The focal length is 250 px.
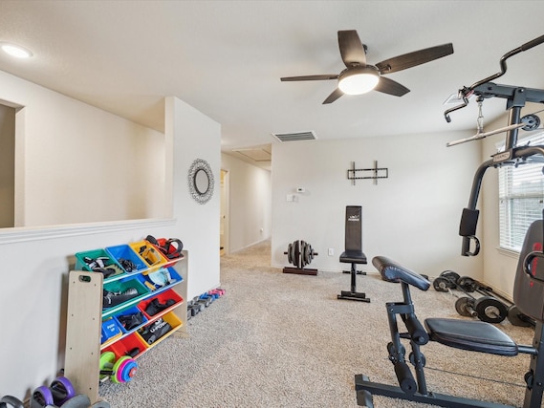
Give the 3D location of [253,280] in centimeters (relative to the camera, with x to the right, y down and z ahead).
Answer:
(-29, 124, 398)

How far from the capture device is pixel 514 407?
1.48m

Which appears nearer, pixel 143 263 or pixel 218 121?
pixel 143 263

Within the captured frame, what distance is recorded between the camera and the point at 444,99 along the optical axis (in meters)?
2.79

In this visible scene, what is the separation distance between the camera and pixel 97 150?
3.08 metres

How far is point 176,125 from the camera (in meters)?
2.78

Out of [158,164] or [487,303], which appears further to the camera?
[158,164]

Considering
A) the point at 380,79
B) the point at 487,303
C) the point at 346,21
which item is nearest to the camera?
the point at 346,21

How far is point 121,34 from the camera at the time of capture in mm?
1718

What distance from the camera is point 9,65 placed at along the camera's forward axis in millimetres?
2095

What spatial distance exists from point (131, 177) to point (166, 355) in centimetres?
254

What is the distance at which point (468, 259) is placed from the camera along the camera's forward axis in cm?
394

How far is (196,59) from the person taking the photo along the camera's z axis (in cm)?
203

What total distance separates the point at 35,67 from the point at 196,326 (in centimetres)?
276

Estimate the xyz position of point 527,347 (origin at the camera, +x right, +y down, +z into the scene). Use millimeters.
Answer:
(1453, 818, 1410)

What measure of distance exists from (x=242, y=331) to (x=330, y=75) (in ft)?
7.75

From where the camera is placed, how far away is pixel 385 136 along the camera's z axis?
4337mm

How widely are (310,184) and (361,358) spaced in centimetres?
315

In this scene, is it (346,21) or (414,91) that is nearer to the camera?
(346,21)

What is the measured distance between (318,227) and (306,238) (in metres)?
0.31

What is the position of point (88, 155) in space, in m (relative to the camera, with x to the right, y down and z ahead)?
(-2.22, -0.59, 2.96)

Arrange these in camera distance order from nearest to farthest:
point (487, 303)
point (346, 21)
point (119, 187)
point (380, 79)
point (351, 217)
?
point (346, 21) < point (380, 79) < point (487, 303) < point (119, 187) < point (351, 217)

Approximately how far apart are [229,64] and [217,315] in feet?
8.20
